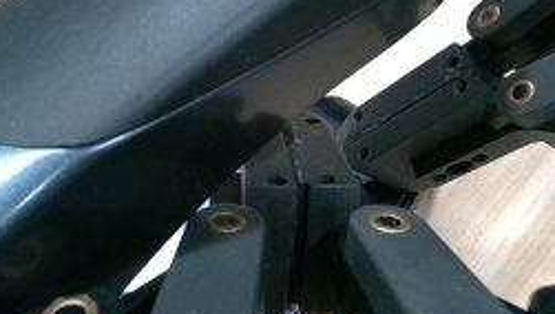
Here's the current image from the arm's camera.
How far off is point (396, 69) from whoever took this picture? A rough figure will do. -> I'd say 19 cm.
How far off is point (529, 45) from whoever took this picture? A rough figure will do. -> I'd say 10 cm.
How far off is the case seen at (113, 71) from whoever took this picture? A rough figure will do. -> I'd say 6 cm.
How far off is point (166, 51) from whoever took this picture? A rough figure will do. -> I'd say 6 cm.
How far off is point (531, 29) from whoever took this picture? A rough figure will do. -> I'd say 10 cm.
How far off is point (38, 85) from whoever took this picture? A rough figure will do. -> I'd say 6 cm.
